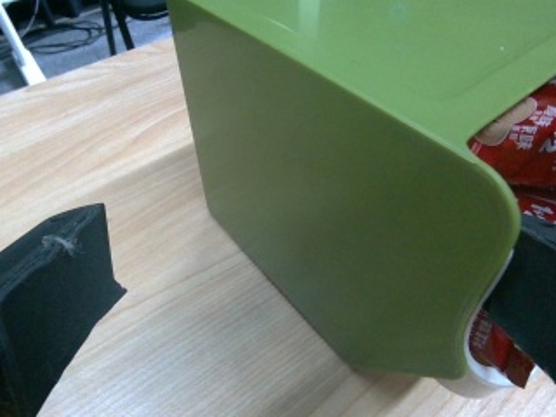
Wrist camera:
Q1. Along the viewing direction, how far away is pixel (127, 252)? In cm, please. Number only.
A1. 21

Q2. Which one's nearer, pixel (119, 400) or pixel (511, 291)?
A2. pixel (511, 291)

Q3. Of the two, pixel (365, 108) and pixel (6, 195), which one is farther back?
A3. pixel (6, 195)

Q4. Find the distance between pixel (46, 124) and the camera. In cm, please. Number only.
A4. 29

